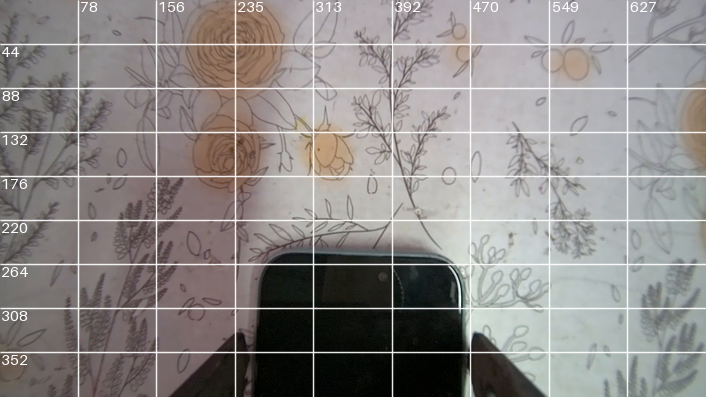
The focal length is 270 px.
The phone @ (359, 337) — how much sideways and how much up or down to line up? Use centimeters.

0.0 centimetres to the right and 0.3 centimetres up, then it's aligned.

